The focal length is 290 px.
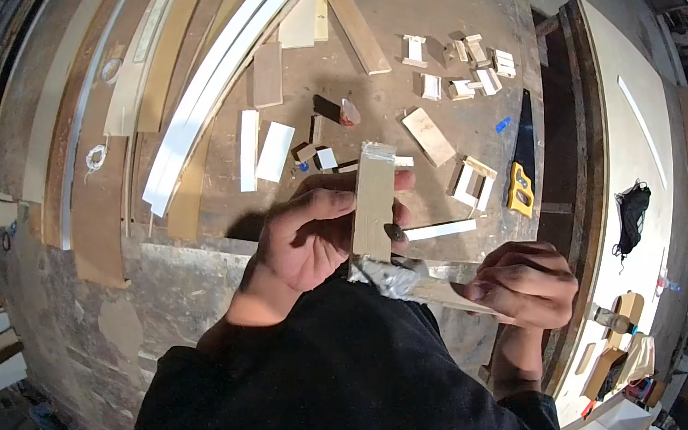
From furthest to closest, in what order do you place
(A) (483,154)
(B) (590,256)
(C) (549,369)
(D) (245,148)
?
(C) (549,369) > (B) (590,256) > (A) (483,154) > (D) (245,148)

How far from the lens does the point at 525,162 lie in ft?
2.271

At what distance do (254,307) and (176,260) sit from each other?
48.69 inches

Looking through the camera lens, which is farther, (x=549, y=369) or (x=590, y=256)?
(x=549, y=369)

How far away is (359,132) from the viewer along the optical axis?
0.668m

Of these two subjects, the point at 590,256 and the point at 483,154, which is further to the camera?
the point at 590,256

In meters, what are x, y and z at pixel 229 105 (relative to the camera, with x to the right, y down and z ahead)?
(-0.281, -0.267, 0.620)

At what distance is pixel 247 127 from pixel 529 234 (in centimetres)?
82.5

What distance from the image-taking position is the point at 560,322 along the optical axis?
0.525ft

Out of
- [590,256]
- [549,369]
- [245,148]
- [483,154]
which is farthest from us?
[549,369]

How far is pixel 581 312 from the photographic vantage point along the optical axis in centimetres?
81.4

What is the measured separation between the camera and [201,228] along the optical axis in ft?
2.072

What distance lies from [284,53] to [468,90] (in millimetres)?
486

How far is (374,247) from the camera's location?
0.187m

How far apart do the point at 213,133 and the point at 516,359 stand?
0.743 meters

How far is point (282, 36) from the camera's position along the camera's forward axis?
616 mm

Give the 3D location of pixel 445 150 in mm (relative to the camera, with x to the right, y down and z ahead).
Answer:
(253, -162, 668)

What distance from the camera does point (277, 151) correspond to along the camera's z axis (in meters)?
0.623

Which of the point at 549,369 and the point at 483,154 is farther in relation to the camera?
the point at 549,369

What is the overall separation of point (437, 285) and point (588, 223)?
118.1 cm

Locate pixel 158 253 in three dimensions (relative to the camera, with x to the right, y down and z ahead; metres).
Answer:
(-0.942, 0.194, 1.212)

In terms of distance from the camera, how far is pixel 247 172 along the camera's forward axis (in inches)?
24.54

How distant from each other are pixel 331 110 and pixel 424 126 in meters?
0.229
